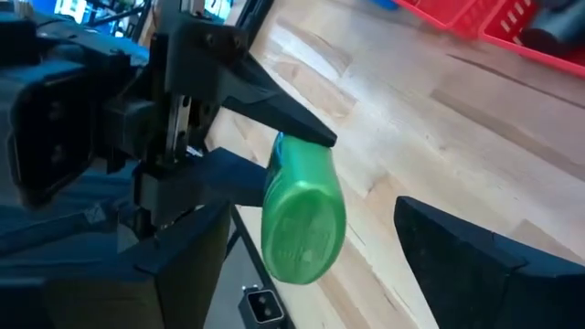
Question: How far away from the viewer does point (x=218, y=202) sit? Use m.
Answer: ~0.10 m

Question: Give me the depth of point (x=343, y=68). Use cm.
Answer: ~41 cm

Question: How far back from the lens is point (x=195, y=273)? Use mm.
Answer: ~76 mm

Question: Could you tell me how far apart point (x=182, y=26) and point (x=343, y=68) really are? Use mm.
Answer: ~319 mm

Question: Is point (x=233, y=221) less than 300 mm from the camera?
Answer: nope

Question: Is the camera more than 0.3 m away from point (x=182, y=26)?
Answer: nope

